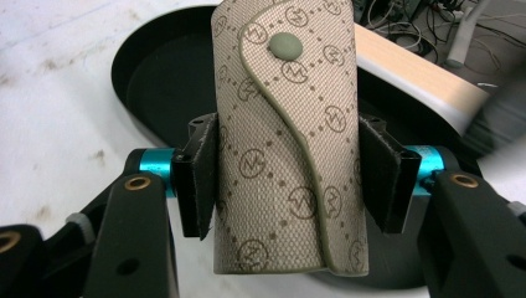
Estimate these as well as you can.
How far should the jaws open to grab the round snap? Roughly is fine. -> 11 mm
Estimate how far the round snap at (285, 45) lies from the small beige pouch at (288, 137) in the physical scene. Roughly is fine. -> 31 mm
